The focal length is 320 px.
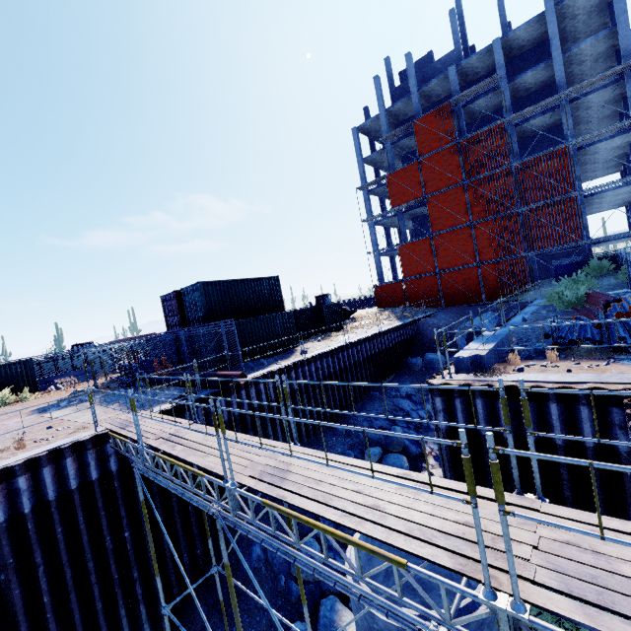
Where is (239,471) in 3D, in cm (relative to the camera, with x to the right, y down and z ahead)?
(-134, 274, 553)

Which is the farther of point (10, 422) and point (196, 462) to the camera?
point (10, 422)

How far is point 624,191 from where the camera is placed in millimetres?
27156

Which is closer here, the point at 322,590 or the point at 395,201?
the point at 322,590

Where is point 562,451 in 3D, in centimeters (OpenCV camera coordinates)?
(534, 293, 682)

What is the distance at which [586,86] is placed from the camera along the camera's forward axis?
24.9 meters

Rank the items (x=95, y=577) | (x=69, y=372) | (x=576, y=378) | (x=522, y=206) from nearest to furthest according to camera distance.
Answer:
(x=576, y=378)
(x=95, y=577)
(x=69, y=372)
(x=522, y=206)

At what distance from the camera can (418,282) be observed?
1377 inches

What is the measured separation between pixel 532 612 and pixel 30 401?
84.6 ft

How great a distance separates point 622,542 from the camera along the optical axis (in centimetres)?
202

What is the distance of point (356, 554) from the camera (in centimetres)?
356

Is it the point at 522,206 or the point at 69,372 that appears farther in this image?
the point at 522,206

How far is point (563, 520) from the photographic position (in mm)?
3242

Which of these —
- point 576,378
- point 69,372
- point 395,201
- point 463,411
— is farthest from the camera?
point 395,201

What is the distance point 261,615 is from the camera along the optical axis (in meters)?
10.2

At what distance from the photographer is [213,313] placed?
61.0ft

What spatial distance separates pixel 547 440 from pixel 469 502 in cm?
608

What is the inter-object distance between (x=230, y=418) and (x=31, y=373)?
61.6 ft

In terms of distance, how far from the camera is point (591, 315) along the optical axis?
1317 centimetres

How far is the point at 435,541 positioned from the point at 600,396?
5576 mm

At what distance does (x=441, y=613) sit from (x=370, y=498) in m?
1.32

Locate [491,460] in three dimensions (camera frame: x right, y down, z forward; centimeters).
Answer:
(137, 114, 246)

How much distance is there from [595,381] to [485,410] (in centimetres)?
227
